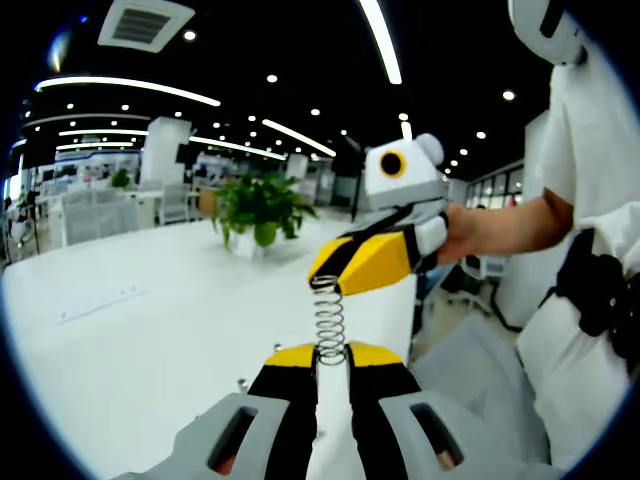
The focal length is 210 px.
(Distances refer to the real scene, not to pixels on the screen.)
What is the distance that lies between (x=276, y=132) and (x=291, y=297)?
5.991 meters

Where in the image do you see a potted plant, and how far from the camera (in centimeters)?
[263, 208], 62.8 centimeters

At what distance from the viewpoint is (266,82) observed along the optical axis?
283.7cm

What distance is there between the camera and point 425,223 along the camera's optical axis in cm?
13.1

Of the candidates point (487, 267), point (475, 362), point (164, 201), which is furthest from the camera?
point (164, 201)

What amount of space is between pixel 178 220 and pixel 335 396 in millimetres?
3246

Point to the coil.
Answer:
[331, 321]

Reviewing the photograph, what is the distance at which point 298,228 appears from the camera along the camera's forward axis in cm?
83.4

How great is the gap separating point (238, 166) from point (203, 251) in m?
5.825

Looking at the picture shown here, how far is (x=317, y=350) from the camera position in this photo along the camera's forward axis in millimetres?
99

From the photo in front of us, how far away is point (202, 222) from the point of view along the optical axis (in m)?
1.081

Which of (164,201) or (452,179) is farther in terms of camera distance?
(452,179)

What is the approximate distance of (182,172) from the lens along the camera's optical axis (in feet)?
13.992

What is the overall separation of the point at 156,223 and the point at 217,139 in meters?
4.113

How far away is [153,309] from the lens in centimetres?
31.9

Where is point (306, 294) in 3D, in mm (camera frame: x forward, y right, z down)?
(540, -56, 131)

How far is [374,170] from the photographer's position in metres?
0.197

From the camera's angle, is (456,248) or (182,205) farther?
(182,205)

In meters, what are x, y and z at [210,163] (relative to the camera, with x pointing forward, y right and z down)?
(5.035, -3.326, -2.283)
